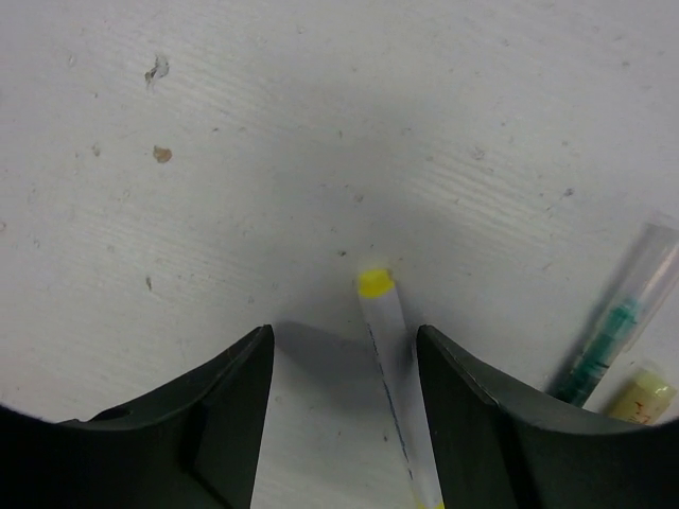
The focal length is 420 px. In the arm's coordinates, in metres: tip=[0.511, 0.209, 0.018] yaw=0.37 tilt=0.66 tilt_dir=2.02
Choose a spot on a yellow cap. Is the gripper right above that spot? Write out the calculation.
Yellow cap: pixel (376, 281)
Where the gripper would land: (344, 308)
Offset right in the image ≈ 0.012 m
Offset up in the image ≈ 0.011 m
Image right, in the arm's axes = (cos(yaw), sin(yaw)) = (cos(0.37), sin(0.37)) = (0.932, 0.362)
Image up, in the arm's axes = (-sin(yaw), cos(yaw)) = (-0.362, 0.932)
Move = offset right · image right + offset up · image up = 0.012 · (0.932, 0.362) + 0.011 · (-0.362, 0.932) = (0.007, 0.015) m
New position = tip + move = (0.511, 0.209) + (0.007, 0.015) = (0.518, 0.224) m
Length of the move = √(0.007² + 0.015²) = 0.017 m
Lined up (within 0.02 m)? 0.017 < 0.02, so yes
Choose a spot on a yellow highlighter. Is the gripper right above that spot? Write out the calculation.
Yellow highlighter: pixel (395, 347)
Where the gripper would land: (344, 308)
Offset right in the image ≈ 0.018 m
Offset up in the image ≈ -0.014 m
Image right, in the arm's axes = (cos(yaw), sin(yaw)) = (cos(0.37), sin(0.37)) = (0.932, 0.362)
Image up, in the arm's axes = (-sin(yaw), cos(yaw)) = (-0.362, 0.932)
Move = offset right · image right + offset up · image up = 0.018 · (0.932, 0.362) + (-0.014) · (-0.362, 0.932) = (0.022, -0.007) m
New position = tip + move = (0.511, 0.209) + (0.022, -0.007) = (0.533, 0.202) m
Length of the move = √(0.022² + (-0.007)²) = 0.023 m
Lined up (within 0.02 m)? 0.023 ≥ 0.02, so no
